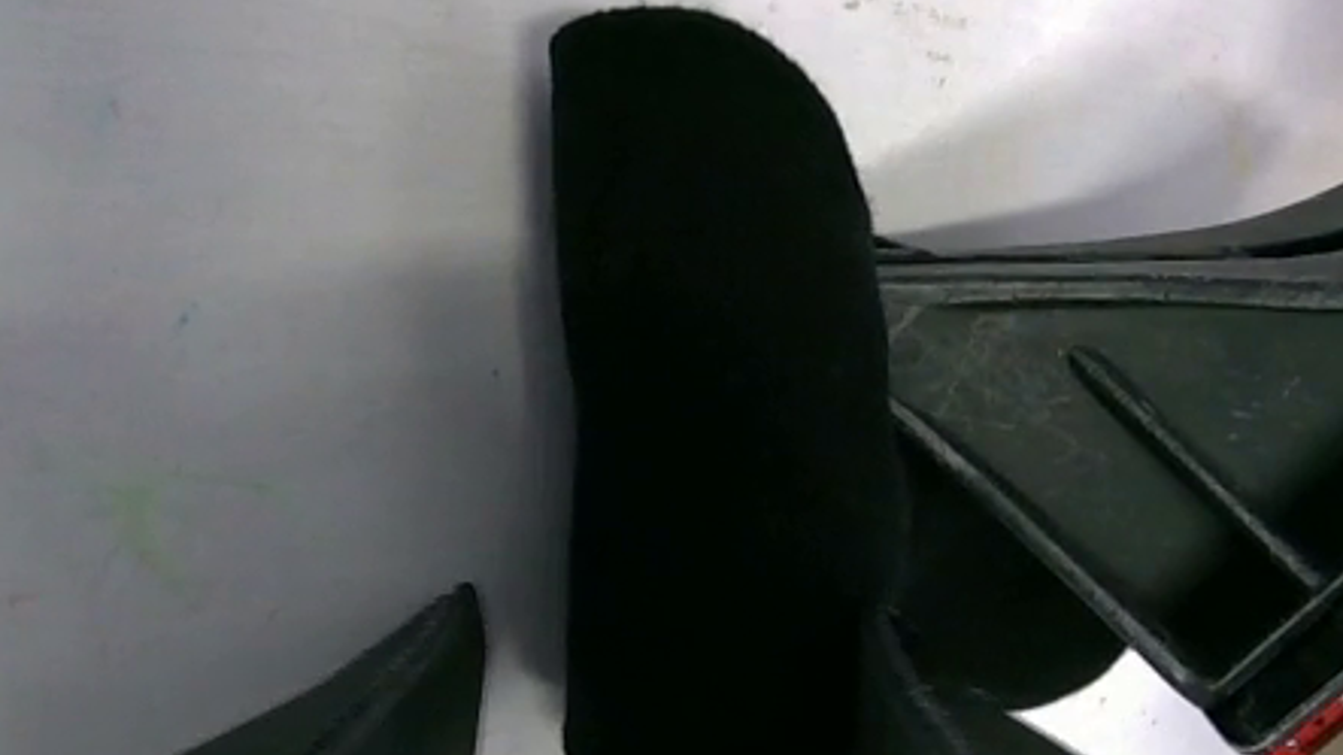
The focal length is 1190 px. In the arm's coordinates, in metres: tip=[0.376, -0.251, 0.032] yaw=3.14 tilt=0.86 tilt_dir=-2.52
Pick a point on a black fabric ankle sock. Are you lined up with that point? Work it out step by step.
Black fabric ankle sock: pixel (741, 495)
Going straight down, the gripper lands at: (666, 627)
Gap right in the image ≈ 0.004 m
Gap up in the image ≈ 0.020 m
Image right, in the arm's axes = (cos(yaw), sin(yaw)) = (cos(3.14), sin(3.14)) = (-1.000, 0.002)
Image up, in the arm's axes = (-sin(yaw), cos(yaw)) = (-0.002, -1.000)
Move = gap right · image right + gap up · image up = 0.004 · (-1.000, 0.002) + 0.020 · (-0.002, -1.000) = (-0.004, -0.020) m
New position = tip + move = (0.376, -0.251) + (-0.004, -0.020) = (0.372, -0.271) m
Length of the move = √((-0.004)² + (-0.020)²) = 0.02040 m
Lined up (within 0.02 m)? 0.02040 ≥ 0.02, so no
